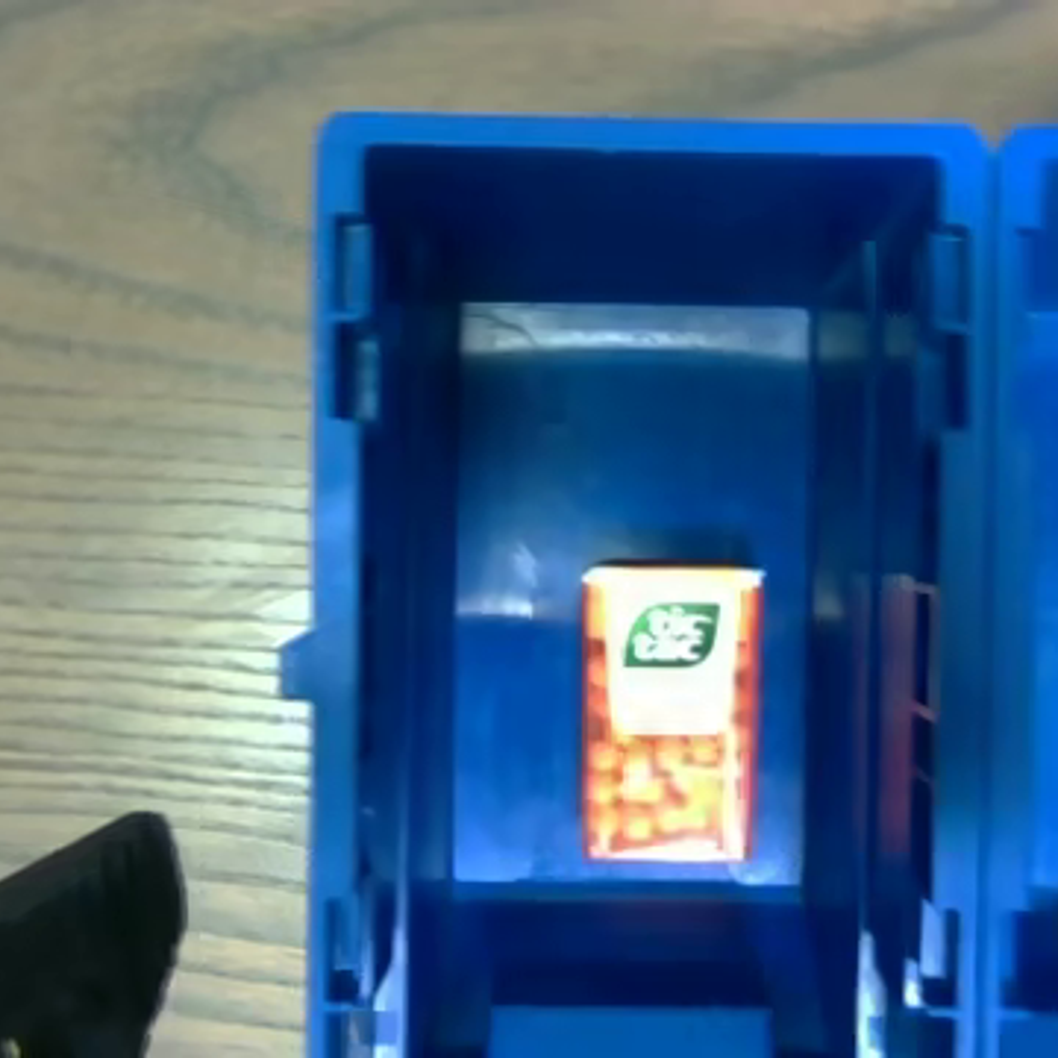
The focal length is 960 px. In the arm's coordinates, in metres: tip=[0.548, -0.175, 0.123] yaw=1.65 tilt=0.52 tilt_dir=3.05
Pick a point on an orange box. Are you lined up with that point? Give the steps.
Orange box: at (671, 615)
Spot straight below the gripper: (591, 740)
Offset right in the image ≈ 0.015 m
Offset up in the image ≈ 0.023 m
Image right, in the arm's axes = (cos(yaw), sin(yaw)) = (cos(1.65), sin(1.65)) = (-0.079, 0.997)
Image up, in the arm's axes = (-sin(yaw), cos(yaw)) = (-0.997, -0.079)
Move = offset right × image right + offset up × image up = 0.015 × (-0.079, 0.997) + 0.023 × (-0.997, -0.079) = (-0.024, 0.013) m
New position = tip + move = (0.548, -0.175) + (-0.024, 0.013) = (0.524, -0.162) m
Length of the move = √((-0.024)² + 0.013²) = 0.027 m
Lined up (within 0.02 m)? 0.027 ≥ 0.02, so no
